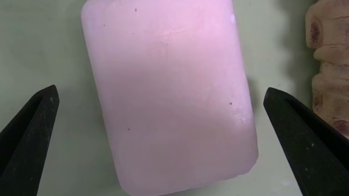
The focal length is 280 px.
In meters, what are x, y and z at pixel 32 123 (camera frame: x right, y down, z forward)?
(-0.048, 0.009, 0.088)

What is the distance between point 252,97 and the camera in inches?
5.60

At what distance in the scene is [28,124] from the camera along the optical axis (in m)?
0.089

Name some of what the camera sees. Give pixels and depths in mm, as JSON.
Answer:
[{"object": "white rounded soap bar", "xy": [169, 85], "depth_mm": 108}]

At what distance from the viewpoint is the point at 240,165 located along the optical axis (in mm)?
116

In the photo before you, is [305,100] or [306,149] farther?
[305,100]

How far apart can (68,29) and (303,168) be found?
113 millimetres

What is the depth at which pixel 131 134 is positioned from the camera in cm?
10.8

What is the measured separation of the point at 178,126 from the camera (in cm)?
11.0

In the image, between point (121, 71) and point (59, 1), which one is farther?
point (59, 1)

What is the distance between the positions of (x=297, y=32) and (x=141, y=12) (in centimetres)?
8.1

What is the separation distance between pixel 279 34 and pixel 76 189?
126 millimetres

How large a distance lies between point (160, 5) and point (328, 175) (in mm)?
79

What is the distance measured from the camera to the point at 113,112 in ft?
0.349

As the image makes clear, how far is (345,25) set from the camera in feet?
0.390

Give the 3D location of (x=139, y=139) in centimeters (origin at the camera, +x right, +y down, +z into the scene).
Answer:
(-1.4, 1.6, 10.8)

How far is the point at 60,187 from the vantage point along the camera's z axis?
0.436 feet
